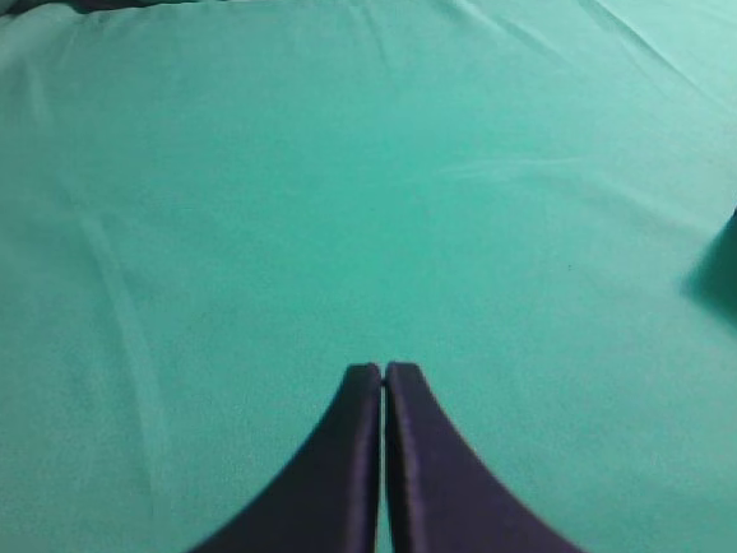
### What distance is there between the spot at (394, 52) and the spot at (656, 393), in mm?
They're about 343 mm apart.

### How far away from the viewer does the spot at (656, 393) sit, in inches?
Around 10.6 in.

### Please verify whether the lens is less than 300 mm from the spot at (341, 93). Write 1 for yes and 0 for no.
0

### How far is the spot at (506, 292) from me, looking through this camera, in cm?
31.3 cm or so.

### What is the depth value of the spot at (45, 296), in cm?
The depth is 32.9 cm.

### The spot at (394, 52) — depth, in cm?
About 50.1 cm from the camera.

